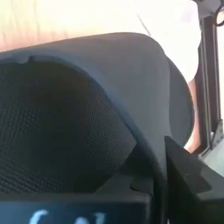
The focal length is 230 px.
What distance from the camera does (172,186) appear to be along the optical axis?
0.071 meters

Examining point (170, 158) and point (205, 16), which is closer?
point (170, 158)

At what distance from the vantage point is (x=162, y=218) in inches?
2.84

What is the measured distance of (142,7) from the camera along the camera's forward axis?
13.90 inches

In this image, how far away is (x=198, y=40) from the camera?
1.347ft

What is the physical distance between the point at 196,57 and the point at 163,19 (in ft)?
0.343

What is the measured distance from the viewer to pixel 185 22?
383 mm

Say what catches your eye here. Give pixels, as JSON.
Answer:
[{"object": "black slide", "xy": [47, 125]}]

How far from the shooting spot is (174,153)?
8.2 cm

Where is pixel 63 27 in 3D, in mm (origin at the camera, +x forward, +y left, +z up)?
(282, 59, 105)

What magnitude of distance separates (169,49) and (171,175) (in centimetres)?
35.7

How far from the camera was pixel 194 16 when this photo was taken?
1.260 feet

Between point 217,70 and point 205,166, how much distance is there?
0.515 metres

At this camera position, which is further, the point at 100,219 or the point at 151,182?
the point at 151,182

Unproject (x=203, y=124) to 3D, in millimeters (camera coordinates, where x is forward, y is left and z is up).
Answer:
(538, -227, -31)

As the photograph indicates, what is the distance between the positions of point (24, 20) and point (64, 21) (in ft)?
0.164

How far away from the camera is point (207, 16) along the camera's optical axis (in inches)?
17.83

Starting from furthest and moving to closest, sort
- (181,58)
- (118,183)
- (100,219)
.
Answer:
(181,58)
(118,183)
(100,219)
